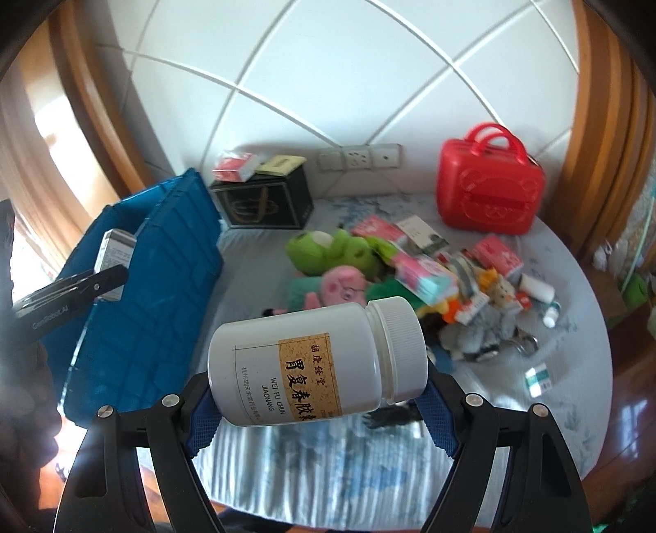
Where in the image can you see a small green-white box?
(539,379)

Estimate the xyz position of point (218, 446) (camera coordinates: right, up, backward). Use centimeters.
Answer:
(-21.2, -34.1, -38.7)

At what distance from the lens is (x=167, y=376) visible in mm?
385

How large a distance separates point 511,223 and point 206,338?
0.80 meters

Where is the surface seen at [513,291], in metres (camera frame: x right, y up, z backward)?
(0.387, -0.031, -0.407)

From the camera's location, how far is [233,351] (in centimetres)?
8.2

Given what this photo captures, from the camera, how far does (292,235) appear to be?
2.238 ft

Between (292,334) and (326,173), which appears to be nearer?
(292,334)

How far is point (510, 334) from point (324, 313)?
46.9 centimetres

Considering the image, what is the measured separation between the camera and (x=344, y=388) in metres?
0.08

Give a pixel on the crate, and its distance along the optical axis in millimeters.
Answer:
(135, 312), 324 millimeters

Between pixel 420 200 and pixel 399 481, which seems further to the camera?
pixel 420 200

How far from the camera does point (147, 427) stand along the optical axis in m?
0.05

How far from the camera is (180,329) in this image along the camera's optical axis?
0.44m

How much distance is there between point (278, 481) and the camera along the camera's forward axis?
1.102 ft

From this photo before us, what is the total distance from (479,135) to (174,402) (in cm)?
67.9

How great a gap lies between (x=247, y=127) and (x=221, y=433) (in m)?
0.73

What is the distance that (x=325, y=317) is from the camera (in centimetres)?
8.9

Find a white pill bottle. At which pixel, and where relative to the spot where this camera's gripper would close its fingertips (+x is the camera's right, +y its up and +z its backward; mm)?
(316, 361), offset (-4, 9, 50)

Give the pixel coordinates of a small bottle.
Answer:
(552,314)

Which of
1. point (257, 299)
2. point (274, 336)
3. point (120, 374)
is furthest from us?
point (257, 299)
